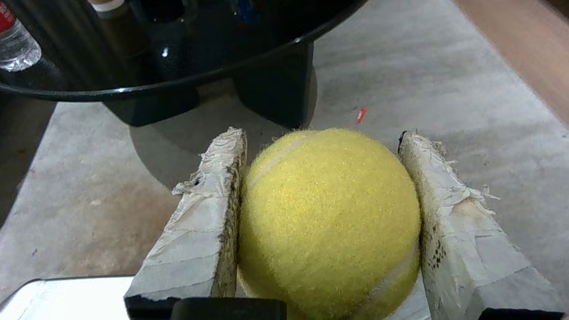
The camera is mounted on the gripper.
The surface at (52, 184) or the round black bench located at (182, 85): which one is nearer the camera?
The round black bench located at (182, 85)
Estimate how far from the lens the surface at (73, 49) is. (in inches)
21.5 in
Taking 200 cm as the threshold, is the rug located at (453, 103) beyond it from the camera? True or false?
False
